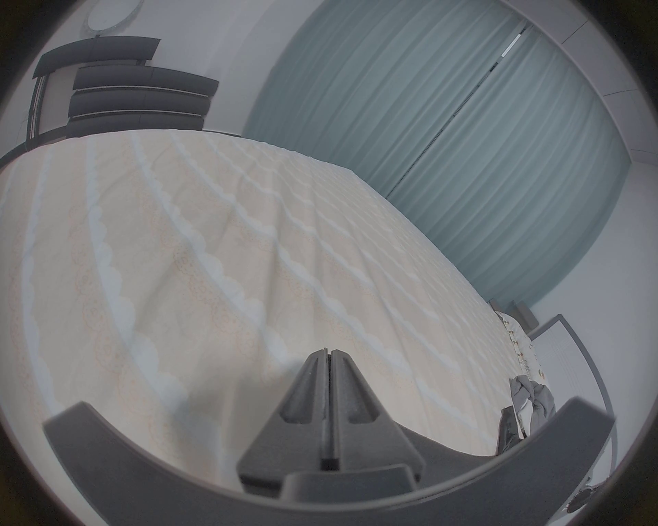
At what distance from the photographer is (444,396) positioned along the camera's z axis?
0.565ft

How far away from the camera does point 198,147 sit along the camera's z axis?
9.91 inches

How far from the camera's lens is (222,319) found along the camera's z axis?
0.112 metres

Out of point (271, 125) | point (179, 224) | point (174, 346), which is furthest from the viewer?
point (271, 125)

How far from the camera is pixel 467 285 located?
0.828 m

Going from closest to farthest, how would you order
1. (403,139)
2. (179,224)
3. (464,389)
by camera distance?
(179,224), (464,389), (403,139)

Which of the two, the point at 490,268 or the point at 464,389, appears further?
the point at 490,268

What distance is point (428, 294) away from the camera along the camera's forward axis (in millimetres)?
359

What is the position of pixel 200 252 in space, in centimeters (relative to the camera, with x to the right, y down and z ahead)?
(-11.1, -1.0, 13.5)

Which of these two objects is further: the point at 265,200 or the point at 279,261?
the point at 265,200

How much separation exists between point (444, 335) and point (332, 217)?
30.5 centimetres

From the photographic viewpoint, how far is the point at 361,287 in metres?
0.233

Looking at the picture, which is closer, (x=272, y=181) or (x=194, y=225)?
(x=194, y=225)

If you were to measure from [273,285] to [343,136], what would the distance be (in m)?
1.501

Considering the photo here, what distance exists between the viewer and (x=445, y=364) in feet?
0.717

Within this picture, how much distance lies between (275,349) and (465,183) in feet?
4.844

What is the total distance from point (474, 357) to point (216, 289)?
0.484 meters

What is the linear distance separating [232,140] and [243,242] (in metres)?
0.374

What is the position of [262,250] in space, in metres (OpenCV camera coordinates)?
(-0.067, -0.013, 0.177)

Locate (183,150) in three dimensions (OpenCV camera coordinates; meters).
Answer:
(-0.246, -0.193, 0.220)

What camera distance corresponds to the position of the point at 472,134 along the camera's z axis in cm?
83.3

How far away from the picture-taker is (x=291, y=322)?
0.143 meters

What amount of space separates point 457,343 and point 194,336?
41.1 cm
